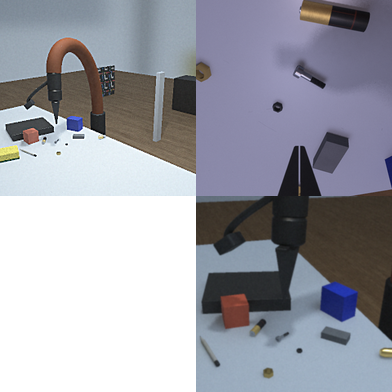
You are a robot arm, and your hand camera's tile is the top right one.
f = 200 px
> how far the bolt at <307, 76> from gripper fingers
The gap is 8.0 centimeters.
